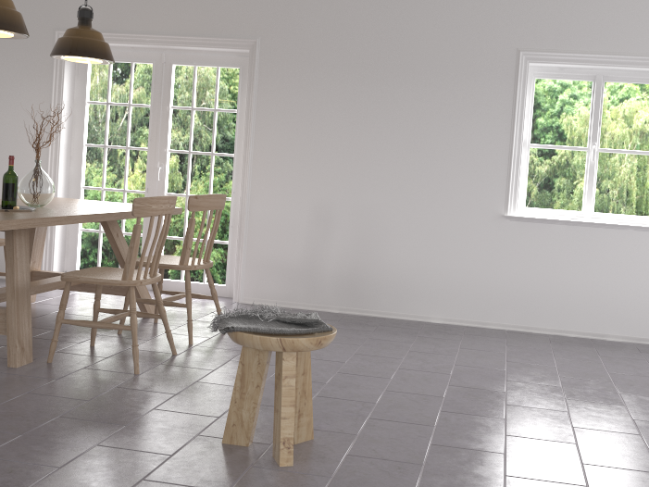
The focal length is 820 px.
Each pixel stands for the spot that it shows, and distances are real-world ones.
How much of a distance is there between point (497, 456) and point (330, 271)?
324 centimetres

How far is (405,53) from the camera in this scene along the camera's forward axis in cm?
615

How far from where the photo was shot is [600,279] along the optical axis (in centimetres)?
596

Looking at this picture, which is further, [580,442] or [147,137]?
[147,137]

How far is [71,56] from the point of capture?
537 cm

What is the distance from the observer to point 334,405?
3.88 meters

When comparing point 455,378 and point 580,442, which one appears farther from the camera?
point 455,378

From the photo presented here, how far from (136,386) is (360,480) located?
57.7 inches

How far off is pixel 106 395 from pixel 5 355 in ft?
3.05

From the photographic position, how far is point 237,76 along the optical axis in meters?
6.68

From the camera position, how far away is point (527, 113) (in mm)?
6158

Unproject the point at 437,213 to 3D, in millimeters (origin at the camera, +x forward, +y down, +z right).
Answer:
(6191, -229, 857)

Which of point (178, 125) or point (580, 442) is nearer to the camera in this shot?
point (580, 442)

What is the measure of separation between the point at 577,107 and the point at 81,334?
12.7ft

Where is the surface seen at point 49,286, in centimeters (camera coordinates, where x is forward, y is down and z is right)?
(526, 27, -172)

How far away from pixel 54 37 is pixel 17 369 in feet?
11.6

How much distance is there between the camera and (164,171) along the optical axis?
22.5 ft

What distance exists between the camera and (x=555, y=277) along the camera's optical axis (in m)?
6.03

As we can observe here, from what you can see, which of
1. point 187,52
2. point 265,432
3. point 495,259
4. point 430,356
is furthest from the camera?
point 187,52

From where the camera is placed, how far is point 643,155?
602 cm

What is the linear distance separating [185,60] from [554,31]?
2.95 metres

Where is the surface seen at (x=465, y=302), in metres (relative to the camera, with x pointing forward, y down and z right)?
(6.19, 0.44, 1.06)

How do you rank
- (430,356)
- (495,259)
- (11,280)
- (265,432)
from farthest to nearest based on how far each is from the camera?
(495,259) > (430,356) > (11,280) > (265,432)
